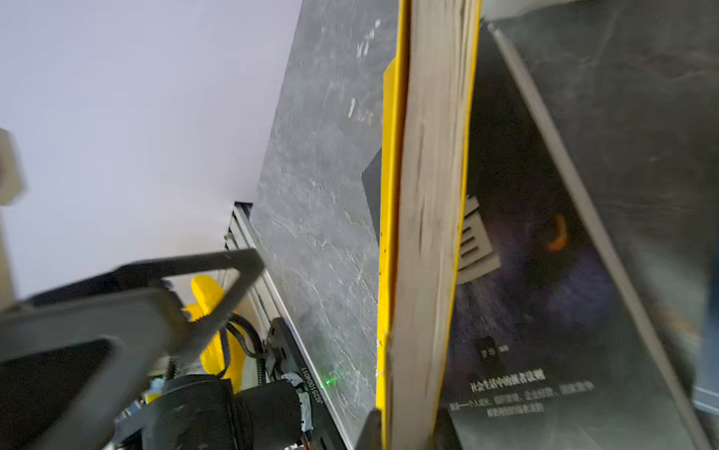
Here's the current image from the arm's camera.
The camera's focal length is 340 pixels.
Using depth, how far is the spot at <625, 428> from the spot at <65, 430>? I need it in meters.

0.197 m.

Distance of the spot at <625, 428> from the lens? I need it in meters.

0.125 m.

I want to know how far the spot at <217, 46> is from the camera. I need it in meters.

0.423 m.

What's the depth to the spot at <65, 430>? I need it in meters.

0.106 m.

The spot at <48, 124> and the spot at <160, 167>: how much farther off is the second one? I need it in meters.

0.071 m.

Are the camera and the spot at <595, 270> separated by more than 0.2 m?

No.

